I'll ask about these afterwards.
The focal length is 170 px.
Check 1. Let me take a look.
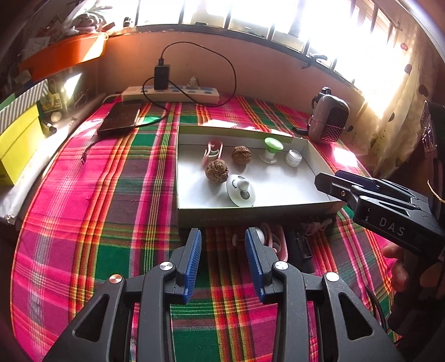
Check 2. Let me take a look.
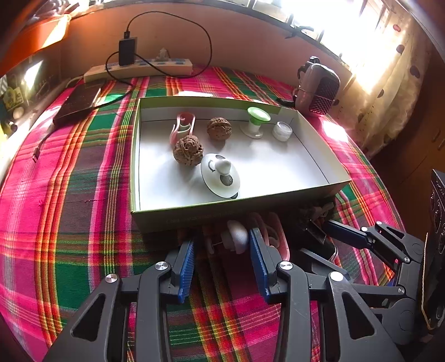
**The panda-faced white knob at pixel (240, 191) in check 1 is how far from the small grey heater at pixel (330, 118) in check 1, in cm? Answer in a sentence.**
That's roughly 32.2cm.

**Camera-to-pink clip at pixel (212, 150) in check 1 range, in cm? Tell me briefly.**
Looks like 24.8cm.

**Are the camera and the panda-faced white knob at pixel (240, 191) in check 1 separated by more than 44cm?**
no

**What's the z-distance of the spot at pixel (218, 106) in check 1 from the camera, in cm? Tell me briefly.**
Roughly 40.1cm from the viewpoint.

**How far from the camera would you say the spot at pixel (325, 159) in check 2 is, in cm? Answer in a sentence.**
I'd estimate 21.5cm.

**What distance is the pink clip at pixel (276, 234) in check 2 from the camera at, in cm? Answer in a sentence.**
It's 13.2cm away.

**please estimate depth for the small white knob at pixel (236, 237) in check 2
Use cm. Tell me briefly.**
Looks like 11.5cm.

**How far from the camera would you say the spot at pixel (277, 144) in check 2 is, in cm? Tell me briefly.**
Depth: 22.8cm.

